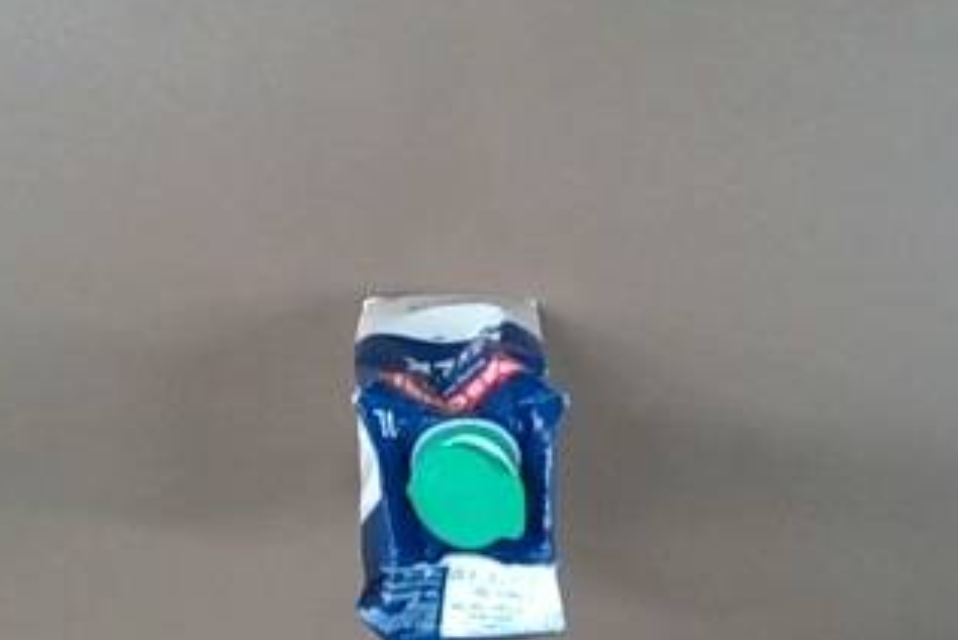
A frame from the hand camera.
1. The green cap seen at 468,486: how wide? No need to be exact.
~3 centimeters.
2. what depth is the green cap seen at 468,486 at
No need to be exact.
~32 centimeters.
